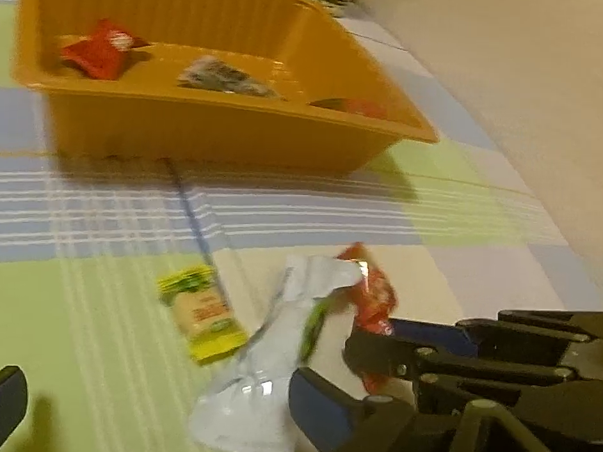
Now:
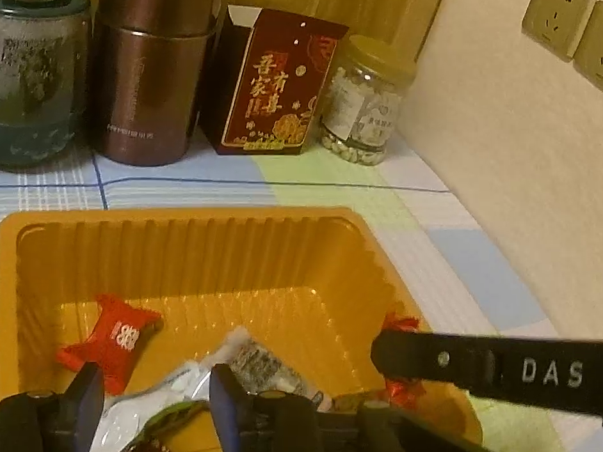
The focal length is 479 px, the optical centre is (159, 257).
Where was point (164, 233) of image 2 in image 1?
out of view
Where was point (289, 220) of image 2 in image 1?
out of view
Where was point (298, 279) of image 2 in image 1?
[266, 50]
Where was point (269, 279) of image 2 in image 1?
[241, 44]
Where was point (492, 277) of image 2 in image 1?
[445, 107]
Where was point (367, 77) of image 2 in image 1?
out of view
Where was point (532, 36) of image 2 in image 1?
out of view
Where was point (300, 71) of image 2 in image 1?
out of view
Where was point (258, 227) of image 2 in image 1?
out of view
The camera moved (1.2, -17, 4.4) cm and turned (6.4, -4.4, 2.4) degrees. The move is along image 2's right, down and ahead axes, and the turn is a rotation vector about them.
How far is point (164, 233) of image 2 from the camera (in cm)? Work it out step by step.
In image 1: out of view, so can't triangulate
Estimated depth ≈ 32.5 cm
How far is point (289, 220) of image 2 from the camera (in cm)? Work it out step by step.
In image 1: out of view, so can't triangulate
Estimated depth ≈ 34.3 cm
